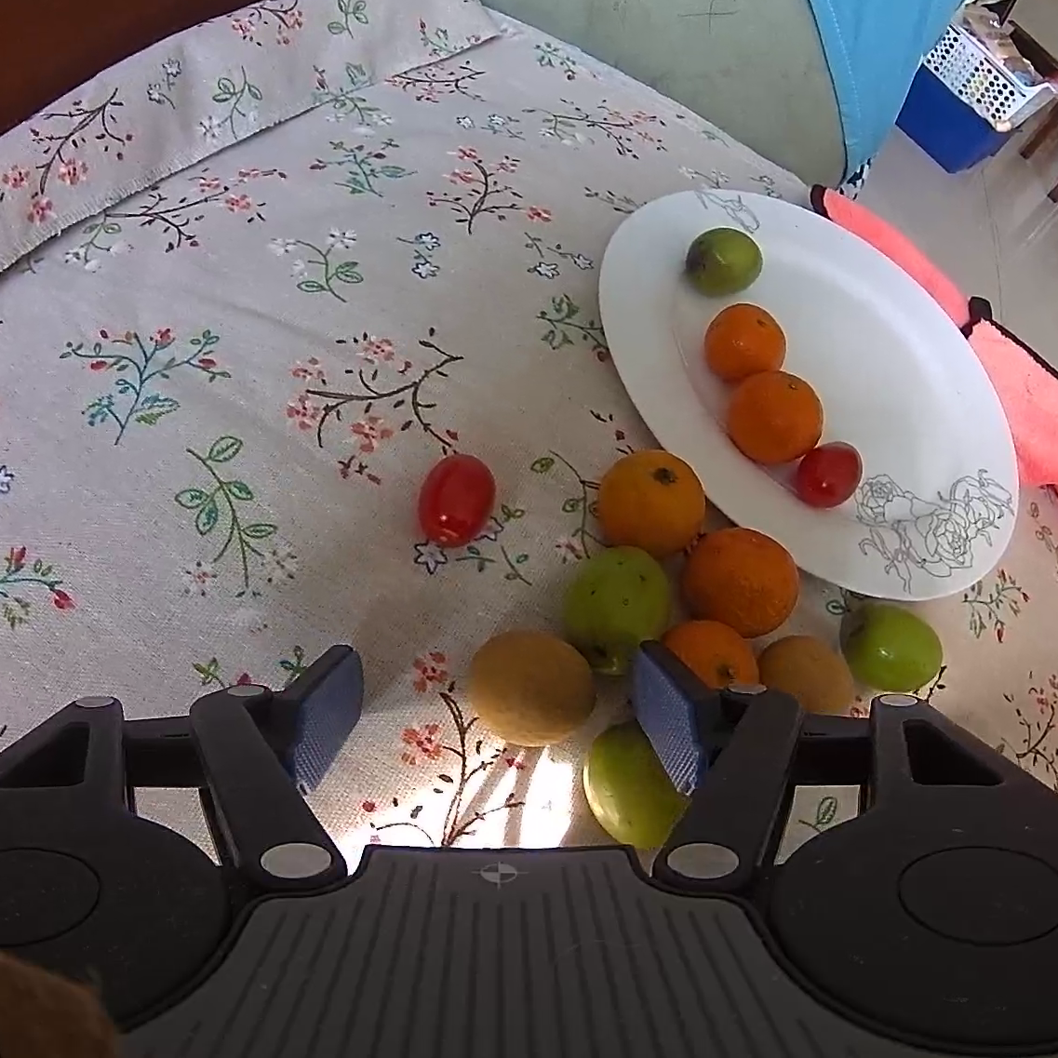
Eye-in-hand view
Taking the green fruit at (617, 602) as reference, the white plate at (896, 375) appears on the right side in the photo.
The green fruit at (617, 602) is the target; the vertical direction the white plate at (896, 375) needs to travel in the image is down.
In the frame, the green fruit at (617, 602) relative to the red tomato at (456, 497) is on the right.
the depth move for the green fruit at (617, 602) to reach the white plate at (896, 375), relative to the camera, is farther
